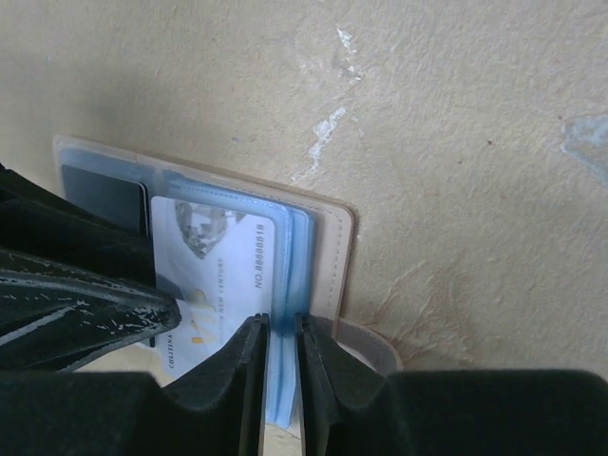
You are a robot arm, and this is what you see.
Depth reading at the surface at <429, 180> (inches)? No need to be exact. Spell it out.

Five inches

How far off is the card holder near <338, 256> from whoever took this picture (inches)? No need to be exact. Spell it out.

Six inches

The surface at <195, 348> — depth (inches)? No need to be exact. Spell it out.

Seven inches

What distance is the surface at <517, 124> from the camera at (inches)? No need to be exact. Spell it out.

Four inches

